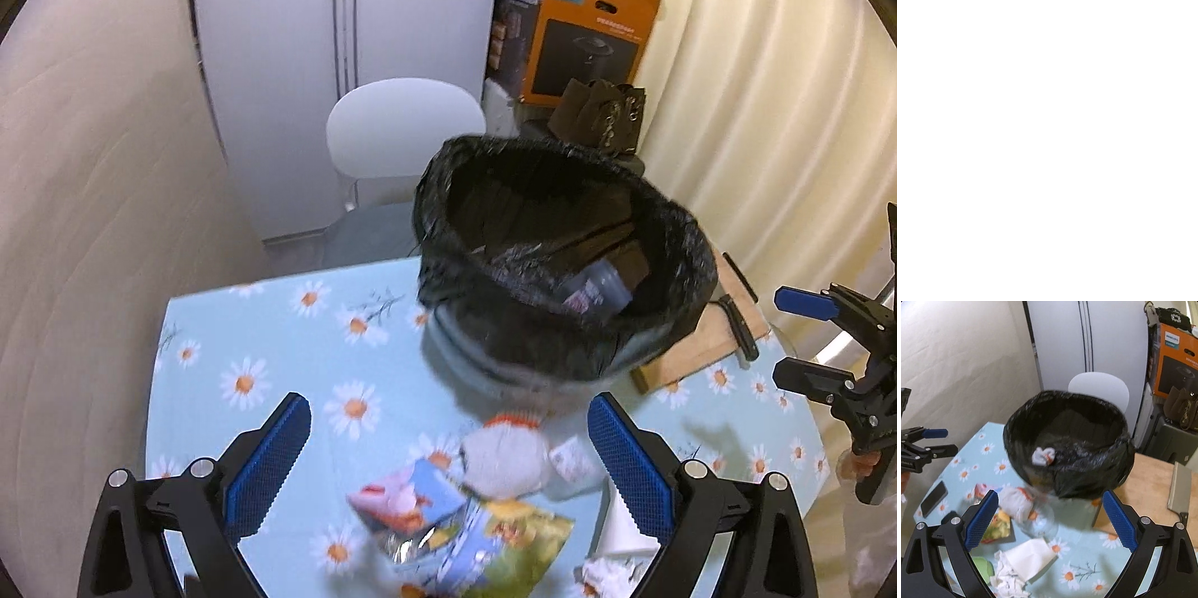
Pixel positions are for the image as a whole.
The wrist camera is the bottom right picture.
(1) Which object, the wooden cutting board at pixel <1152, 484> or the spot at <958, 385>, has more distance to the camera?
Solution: the spot at <958, 385>
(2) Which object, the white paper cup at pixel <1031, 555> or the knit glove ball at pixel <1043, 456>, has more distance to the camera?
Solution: the knit glove ball
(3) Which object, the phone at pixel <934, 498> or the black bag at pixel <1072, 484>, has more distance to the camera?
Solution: the phone
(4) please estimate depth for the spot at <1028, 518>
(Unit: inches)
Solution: 12.5 in
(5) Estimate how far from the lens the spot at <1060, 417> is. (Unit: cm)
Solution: 38.7 cm
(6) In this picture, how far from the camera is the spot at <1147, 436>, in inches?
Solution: 35.5 in
